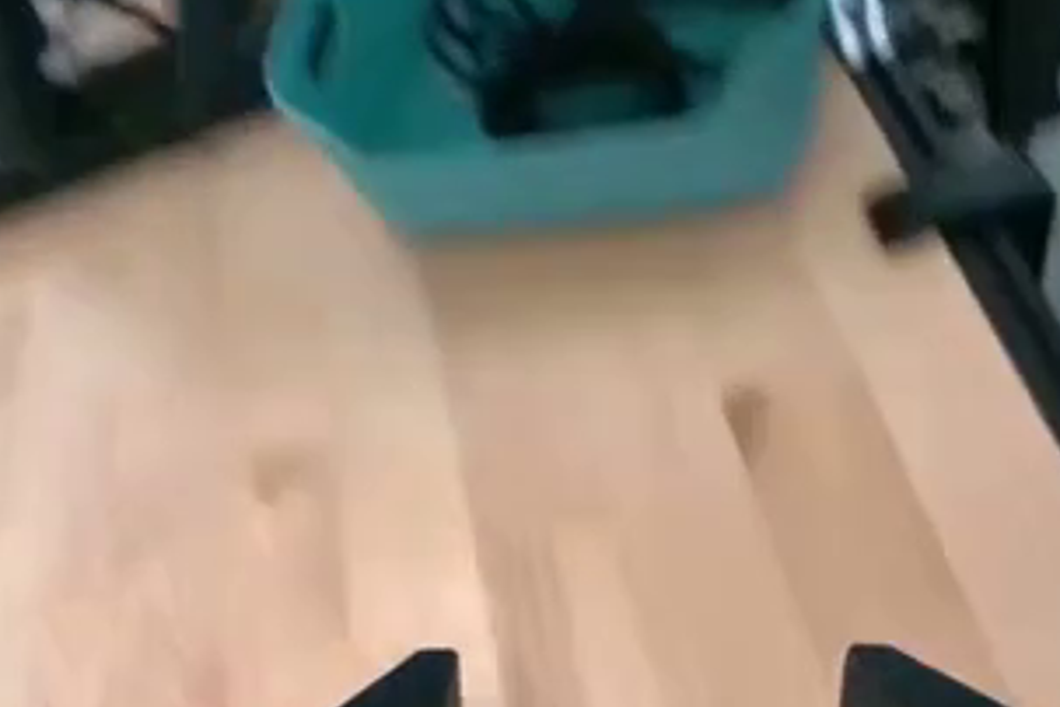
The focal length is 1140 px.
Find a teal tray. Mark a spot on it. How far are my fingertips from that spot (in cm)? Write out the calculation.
Where the fingertips would meet: at (667, 696), depth ≈ 11.0 cm
Teal tray: at (554, 145), depth ≈ 40.5 cm
Forward = object depth − fingertip depth = 40.5 − 11.0 = 29.5 cm
Right of the fingertips ≈ -1.3 cm
Down from the fingertips ≈ -14.5 cm
Straight-line distance = √(forward² + right² + down²) = √(29.5² + (-1.3)² + (-14.5)²) = 32.9 cm
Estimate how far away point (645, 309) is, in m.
0.416
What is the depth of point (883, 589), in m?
0.338
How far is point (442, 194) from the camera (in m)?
0.436
